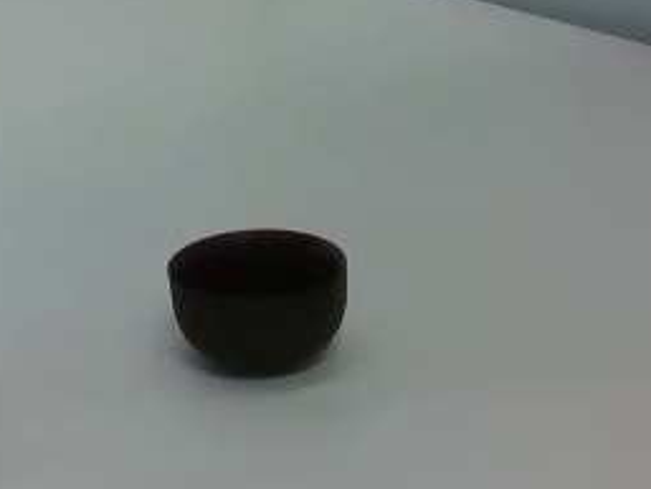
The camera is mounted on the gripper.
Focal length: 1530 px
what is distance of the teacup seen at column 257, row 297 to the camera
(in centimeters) I'd estimate 41.6 centimeters.
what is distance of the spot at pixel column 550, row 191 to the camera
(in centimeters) I'd estimate 57.6 centimeters.
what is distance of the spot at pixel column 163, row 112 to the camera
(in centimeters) I'd estimate 67.5 centimeters.
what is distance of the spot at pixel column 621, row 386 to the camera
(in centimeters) I'd estimate 43.2 centimeters.
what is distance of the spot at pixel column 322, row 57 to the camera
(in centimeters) I'd estimate 75.7 centimeters.
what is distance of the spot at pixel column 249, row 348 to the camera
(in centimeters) I'd estimate 42.4 centimeters.
